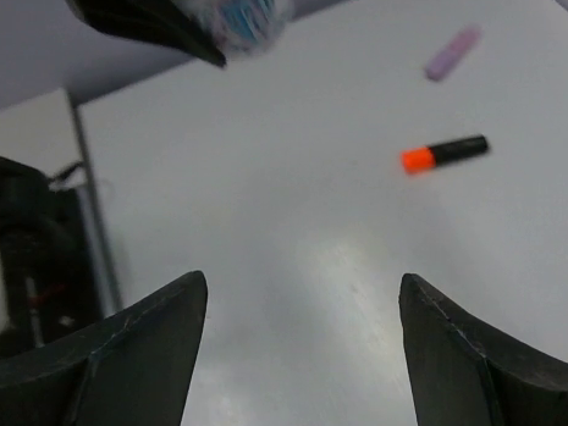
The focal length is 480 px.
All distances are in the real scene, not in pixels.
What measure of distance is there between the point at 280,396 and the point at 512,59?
537mm

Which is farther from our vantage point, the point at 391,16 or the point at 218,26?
the point at 391,16

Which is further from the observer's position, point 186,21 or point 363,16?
point 363,16

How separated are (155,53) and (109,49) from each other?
0.066m

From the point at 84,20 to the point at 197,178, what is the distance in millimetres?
388

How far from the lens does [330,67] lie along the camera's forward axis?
70.3 cm

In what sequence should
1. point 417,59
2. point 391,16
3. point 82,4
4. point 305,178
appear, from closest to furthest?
point 82,4 < point 305,178 < point 417,59 < point 391,16

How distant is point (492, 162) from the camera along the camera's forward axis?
565 mm

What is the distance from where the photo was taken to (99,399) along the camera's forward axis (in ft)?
0.261

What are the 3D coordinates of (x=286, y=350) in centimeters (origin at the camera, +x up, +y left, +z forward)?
(-14.4, -0.3, 49.9)

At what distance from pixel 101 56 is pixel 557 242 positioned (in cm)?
65.6

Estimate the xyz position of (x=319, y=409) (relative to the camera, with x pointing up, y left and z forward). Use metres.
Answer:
(-0.192, -0.035, 0.462)

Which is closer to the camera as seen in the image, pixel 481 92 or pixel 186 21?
pixel 186 21

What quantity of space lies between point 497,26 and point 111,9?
61.4 centimetres

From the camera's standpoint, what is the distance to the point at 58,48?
688 mm

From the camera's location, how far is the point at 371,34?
72.4cm

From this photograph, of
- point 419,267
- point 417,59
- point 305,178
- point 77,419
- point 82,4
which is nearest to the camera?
point 77,419

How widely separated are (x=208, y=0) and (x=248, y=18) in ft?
0.071

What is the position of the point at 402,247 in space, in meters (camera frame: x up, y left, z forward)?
(-0.039, -0.134, 0.533)

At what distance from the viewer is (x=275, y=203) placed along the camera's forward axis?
23.54 inches

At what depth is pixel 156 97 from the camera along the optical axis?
0.744m

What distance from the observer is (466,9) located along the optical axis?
71.4 cm

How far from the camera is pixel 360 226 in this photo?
0.557 m
